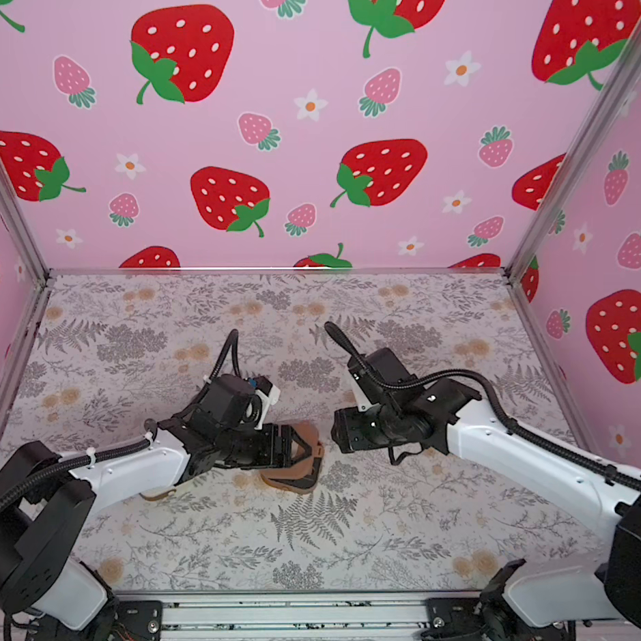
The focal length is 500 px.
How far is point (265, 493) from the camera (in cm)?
88.4
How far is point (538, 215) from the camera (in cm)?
113.6
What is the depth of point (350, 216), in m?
1.144
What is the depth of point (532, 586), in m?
0.606
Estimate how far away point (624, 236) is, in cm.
89.8
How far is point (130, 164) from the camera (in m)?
1.046
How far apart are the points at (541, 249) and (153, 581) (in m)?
1.100
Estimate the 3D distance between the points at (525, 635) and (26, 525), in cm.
63.2
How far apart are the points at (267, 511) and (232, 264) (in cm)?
61.2
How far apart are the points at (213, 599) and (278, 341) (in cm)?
51.7
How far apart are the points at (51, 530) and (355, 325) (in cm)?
82.1
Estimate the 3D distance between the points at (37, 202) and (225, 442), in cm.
72.5
